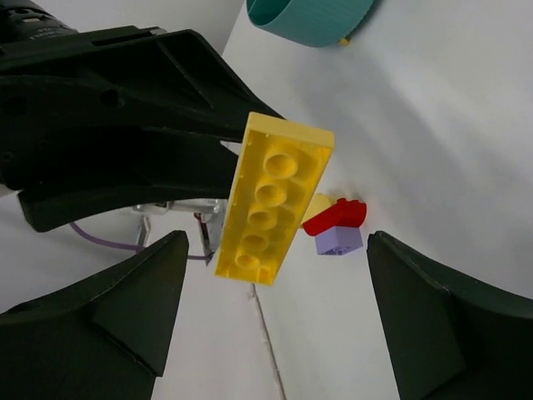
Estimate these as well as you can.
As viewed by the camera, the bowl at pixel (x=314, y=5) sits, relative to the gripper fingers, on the right.
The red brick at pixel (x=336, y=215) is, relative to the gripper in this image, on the right.
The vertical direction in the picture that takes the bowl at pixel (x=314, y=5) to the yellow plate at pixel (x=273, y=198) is down.
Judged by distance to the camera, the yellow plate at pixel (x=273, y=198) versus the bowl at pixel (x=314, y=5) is closer.
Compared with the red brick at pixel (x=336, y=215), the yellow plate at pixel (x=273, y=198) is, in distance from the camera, closer.
